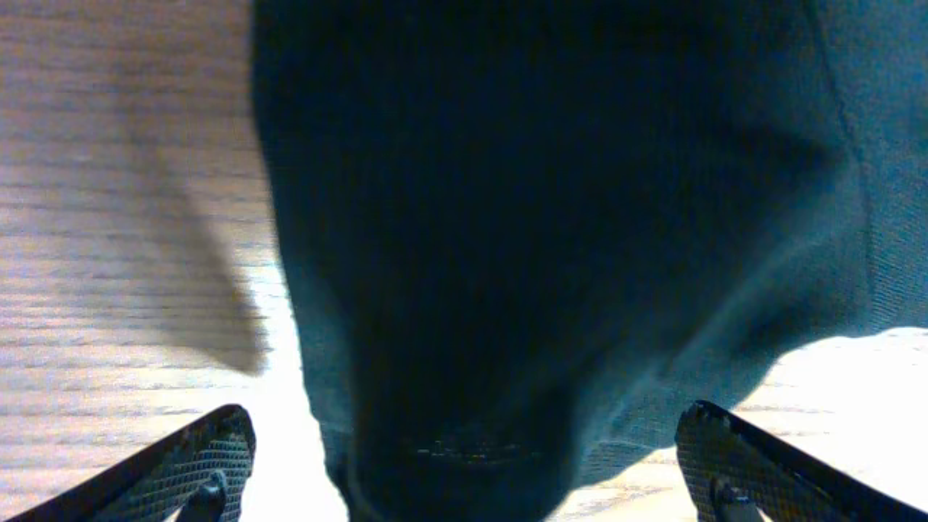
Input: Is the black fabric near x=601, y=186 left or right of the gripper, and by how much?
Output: Right 0.028 meters
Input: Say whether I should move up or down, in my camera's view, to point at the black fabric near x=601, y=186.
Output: Up
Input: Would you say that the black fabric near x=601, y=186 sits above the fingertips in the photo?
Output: Yes
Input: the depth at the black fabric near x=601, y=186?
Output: ~0.097 meters
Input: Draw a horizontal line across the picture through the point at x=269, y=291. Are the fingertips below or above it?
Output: Below
